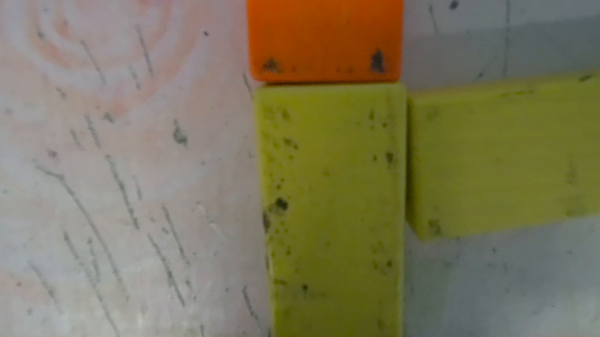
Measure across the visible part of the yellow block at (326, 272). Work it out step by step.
True span ≈ 2.8 cm
Edge pixels: (269, 272), (402, 272)
Apparent span = 402 - 269 = 133 px
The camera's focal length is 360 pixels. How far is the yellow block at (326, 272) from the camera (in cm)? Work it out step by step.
Depth = focal length × true span / apparent span = 360 × 2.8 / 133 = 7.6 cm
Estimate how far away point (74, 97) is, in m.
0.08
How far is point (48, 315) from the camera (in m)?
0.09
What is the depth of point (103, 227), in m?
0.09
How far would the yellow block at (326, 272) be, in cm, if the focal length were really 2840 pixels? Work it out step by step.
Depth = focal length × true span / apparent span = 2840 × 2.8 / 133 = 59.8 cm
